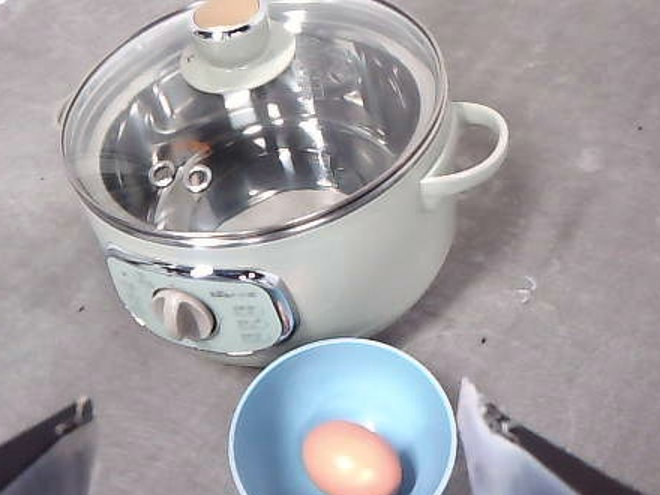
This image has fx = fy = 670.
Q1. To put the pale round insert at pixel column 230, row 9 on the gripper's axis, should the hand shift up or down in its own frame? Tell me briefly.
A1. Move up.

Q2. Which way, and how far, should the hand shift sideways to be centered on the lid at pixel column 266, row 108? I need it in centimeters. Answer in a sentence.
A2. The side offset from the fingertips to the lid at pixel column 266, row 108 works out to 1.2 centimeters left.

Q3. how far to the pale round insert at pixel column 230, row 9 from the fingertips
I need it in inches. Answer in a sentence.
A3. From the fingertips, the distance to the pale round insert at pixel column 230, row 9 comes to 11.8 inches.

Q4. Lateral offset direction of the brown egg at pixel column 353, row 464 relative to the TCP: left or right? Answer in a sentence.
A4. Relative to my fingers, the brown egg at pixel column 353, row 464 is on my right.

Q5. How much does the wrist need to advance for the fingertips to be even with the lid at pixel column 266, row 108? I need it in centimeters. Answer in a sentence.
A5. To be level with the lid at pixel column 266, row 108, the gripper must still advance 39.8 centimeters.

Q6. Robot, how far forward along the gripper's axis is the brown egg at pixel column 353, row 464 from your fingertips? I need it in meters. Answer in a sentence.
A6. In the gripper's forward direction, the gap from the tips to the brown egg at pixel column 353, row 464 measures 0.188 meters.

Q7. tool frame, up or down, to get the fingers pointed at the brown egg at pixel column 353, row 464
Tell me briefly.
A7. It's down.

